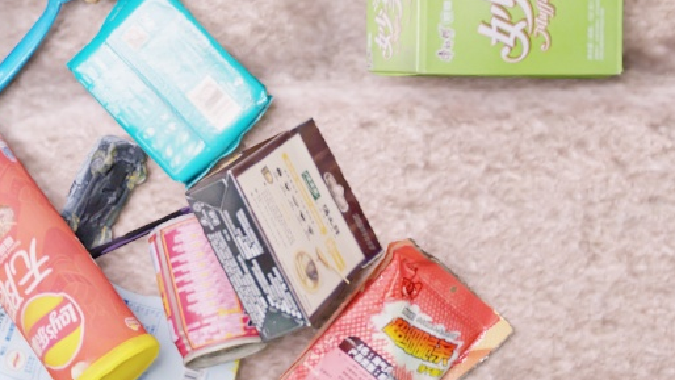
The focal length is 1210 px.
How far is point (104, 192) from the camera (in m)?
0.844
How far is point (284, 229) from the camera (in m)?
0.798
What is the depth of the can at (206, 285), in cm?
82.9
